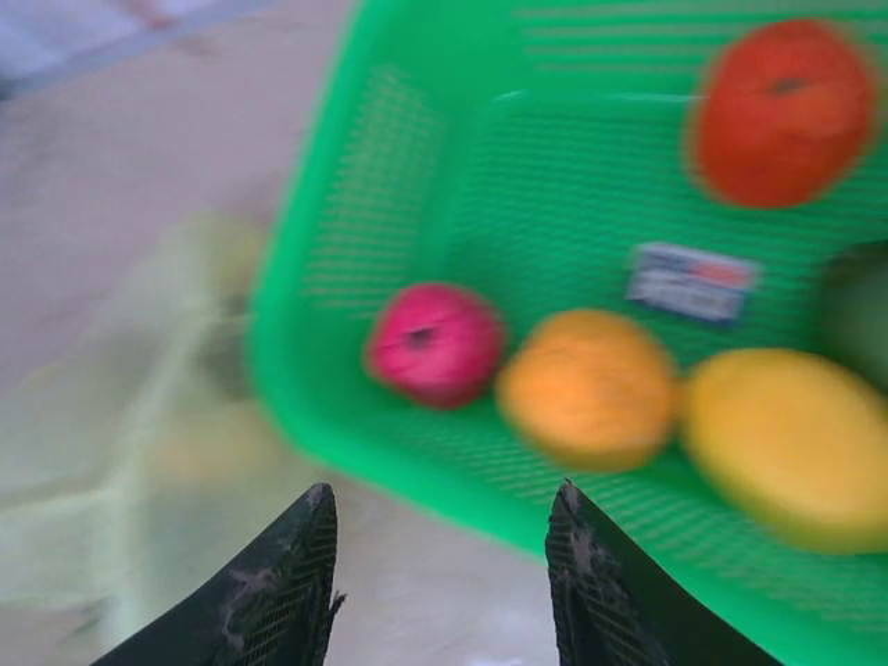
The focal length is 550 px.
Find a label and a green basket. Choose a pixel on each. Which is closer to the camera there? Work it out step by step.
Label: pixel (690, 282), depth ≈ 27.5 cm
Green basket: pixel (416, 181), depth ≈ 32.3 cm
Compare the depths: 27.5 < 32.3
Answer: label
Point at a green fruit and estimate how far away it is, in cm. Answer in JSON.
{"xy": [860, 312], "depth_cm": 19.9}
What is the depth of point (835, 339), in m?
0.207
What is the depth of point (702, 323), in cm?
26.9
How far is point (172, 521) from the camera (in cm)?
21.7
